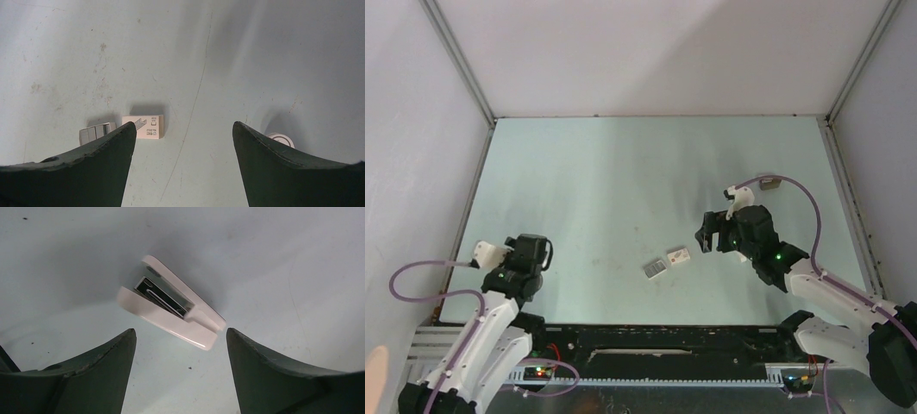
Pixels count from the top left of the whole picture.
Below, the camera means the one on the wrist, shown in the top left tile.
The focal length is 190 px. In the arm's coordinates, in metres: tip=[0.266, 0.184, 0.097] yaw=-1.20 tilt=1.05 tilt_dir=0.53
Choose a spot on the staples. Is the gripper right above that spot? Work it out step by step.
Staples: at (95, 133)
Spot straight below the gripper: (204, 127)
Error right in the image ~ -0.154 m
Error up in the image ~ -0.006 m
Image right, in the arm's axes = (cos(yaw), sin(yaw)) = (cos(-1.20), sin(-1.20)) = (0.362, -0.932)
Image up, in the arm's axes = (-sin(yaw), cos(yaw)) = (0.932, 0.362)
Move = error right * image right + error up * image up = -0.154 * (0.362, -0.932) + (-0.006) * (0.932, 0.362) = (-0.061, 0.141) m
New position = tip + move = (0.266, 0.184) + (-0.061, 0.141) = (0.205, 0.325) m
Distance to move = sqrt((-0.061)**2 + 0.141**2) = 0.154 m
Lined up (within 0.02 m)? 0.154 >= 0.02, so no
